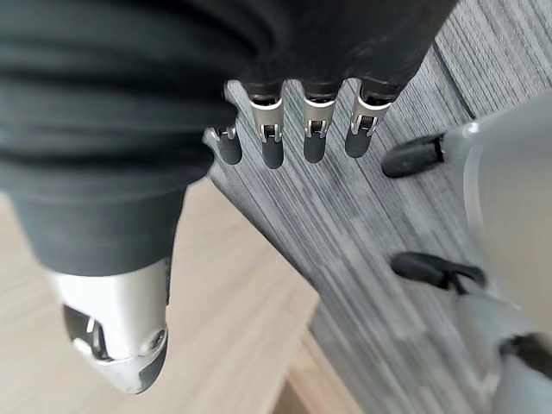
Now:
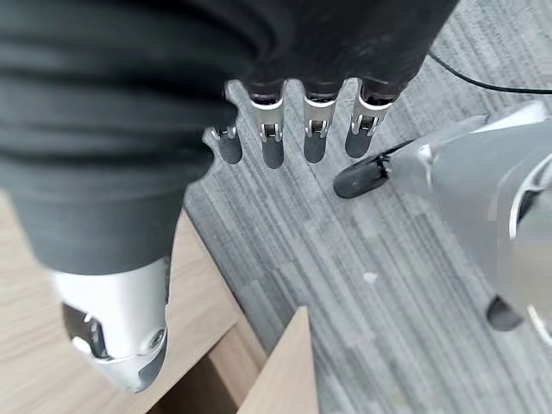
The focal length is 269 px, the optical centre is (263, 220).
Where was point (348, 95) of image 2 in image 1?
hidden
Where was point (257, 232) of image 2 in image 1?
[303, 229]
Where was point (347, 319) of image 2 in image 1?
[397, 312]
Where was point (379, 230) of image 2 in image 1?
[433, 226]
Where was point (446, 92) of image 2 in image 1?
[508, 79]
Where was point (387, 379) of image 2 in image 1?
[439, 368]
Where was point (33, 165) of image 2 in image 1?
on the gripper
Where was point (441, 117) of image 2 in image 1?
[503, 106]
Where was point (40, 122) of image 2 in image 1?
on the gripper
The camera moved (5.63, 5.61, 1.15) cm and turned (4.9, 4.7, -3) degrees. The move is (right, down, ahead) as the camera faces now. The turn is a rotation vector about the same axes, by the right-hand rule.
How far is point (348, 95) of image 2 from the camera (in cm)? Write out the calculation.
Same point in image 1: hidden, so can't triangulate
Depth by eye ≈ 55.4 cm
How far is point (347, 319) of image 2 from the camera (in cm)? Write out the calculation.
Same point in image 1: (397, 312)
Lens distortion: small
Corrected for the turn = (397, 312) rotated by (-4.9, -4.7, 3) degrees = (369, 341)
Shift in x = 369 - 347 = 22 px
Pixels from centre = 369 - 263 = 106 px
Depth = (focal length × move right - pixels from centre × move ahead) / shift = (269 × 5.63 - 106 × 1.15) / 22 = (1514.47 - 121.9) / 22 = 1392.57 / 22 = 63.3 cm
